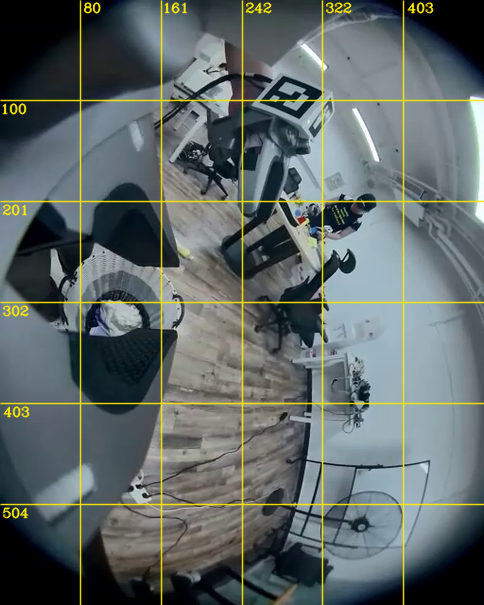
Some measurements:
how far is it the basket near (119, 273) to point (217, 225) Just about 1.24 metres.
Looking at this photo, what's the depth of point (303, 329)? Estimated at 1.22 metres.
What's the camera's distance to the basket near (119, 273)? Looks like 0.48 metres.
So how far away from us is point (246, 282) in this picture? I'd estimate 1.55 metres.
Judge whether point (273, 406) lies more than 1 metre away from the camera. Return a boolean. true
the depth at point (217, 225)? 1.46 metres or so.
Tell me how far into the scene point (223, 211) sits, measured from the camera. 1.62 metres from the camera.
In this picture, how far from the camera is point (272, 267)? It's about 2.19 metres away.
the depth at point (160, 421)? It's roughly 0.57 metres from the lens.
